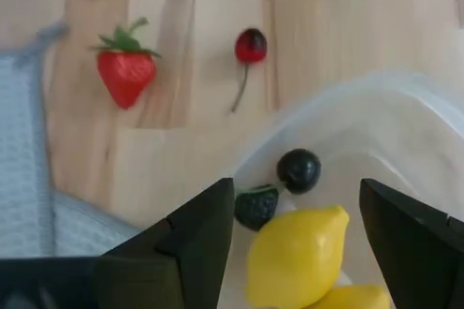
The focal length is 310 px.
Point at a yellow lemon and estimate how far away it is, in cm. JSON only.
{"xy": [297, 257], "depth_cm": 13.6}
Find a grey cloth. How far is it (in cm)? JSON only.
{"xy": [16, 150], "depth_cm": 17.4}
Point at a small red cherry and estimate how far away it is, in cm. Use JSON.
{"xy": [250, 45], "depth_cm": 18.8}
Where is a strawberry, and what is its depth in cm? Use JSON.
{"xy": [125, 67], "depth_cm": 16.8}
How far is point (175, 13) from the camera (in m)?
0.208
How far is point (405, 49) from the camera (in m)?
0.220
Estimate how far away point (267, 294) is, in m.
0.139
